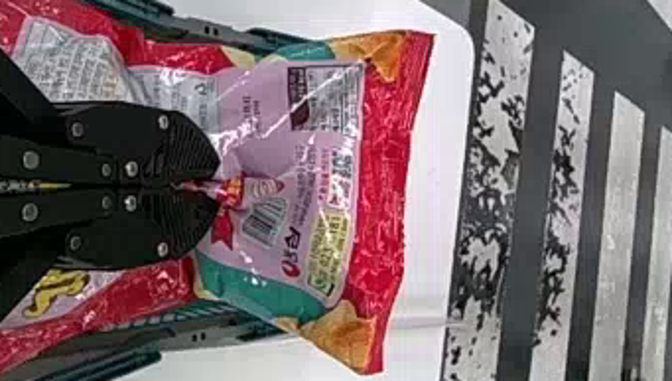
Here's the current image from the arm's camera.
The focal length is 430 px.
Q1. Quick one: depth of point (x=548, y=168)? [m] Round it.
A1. 2.3

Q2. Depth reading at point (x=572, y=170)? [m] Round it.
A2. 2.4

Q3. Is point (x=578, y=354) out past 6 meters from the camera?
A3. No

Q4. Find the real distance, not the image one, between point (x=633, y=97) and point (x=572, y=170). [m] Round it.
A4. 1.1

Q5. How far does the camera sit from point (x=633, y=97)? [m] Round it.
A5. 3.0

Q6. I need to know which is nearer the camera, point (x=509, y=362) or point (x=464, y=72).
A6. point (x=464, y=72)

